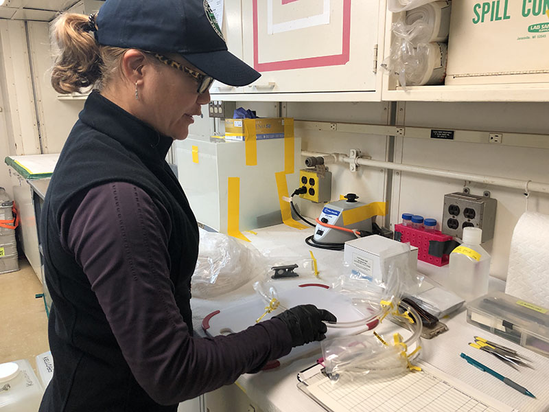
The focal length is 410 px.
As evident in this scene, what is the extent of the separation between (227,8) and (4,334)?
246 centimetres

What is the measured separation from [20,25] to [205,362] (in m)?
4.04

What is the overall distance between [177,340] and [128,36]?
50cm

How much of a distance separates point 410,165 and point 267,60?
66 centimetres

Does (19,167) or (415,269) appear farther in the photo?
(19,167)

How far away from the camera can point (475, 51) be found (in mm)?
1027

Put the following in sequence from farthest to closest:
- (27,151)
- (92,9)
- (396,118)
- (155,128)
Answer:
(27,151) > (92,9) > (396,118) > (155,128)

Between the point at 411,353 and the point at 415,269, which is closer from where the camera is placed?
the point at 411,353

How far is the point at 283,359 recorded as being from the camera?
89cm

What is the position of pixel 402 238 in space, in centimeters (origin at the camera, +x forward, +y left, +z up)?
(147, -45, -12)

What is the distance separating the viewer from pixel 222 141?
179 cm

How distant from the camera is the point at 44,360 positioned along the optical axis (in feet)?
5.77

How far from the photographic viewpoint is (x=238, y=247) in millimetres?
1377

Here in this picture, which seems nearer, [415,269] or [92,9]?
[415,269]

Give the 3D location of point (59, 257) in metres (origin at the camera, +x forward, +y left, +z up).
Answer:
(0.69, 0.36, -0.09)

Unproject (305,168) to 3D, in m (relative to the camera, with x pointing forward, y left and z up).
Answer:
(1.93, -0.14, 0.17)

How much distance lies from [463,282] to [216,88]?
4.21 ft

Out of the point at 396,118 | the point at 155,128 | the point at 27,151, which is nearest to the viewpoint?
the point at 155,128

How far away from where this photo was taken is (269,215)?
6.25 ft

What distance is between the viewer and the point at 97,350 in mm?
752

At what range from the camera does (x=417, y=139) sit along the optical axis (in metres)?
1.49

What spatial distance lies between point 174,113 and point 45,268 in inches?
14.6

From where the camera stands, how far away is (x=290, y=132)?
192 cm
